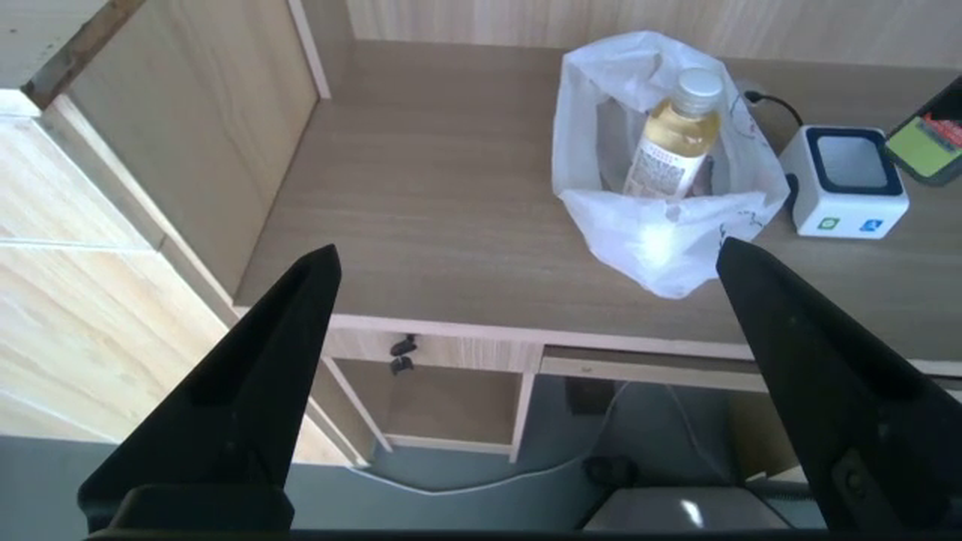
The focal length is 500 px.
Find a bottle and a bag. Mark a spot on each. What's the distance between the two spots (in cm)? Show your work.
Bottle: at (680, 134), depth: about 44.3 cm
Bag: at (656, 238), depth: about 43.6 cm
Gap in the image plane: about 9.6 cm
Depth gap = 44.3 - 43.6 = 0.7 cm
Distance = sqrt(gap in the image plane^2 + depth gap^2) = sqrt(9.6^2 + 0.7^2) = 9.6 cm
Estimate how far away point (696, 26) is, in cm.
69.9
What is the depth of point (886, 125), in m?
0.66
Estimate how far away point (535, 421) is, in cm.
116.1
